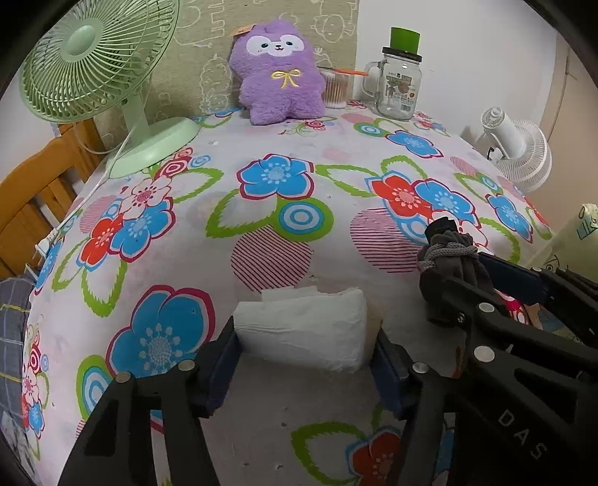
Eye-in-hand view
[INFO] estimated depth of the surface at <169, 274> (millimetres): 143
[INFO] range to the surface at <354, 335> (millimetres): 81
[INFO] the surface at <283, 145> depth (from camera) (millimetres): 251
[INFO] the surface at <125, 360> observed depth (millimetres): 104
[INFO] the surface at <462, 222> range from camera (millimetres): 177
[INFO] the surface at <418, 287> z distance from camera (millimetres): 139
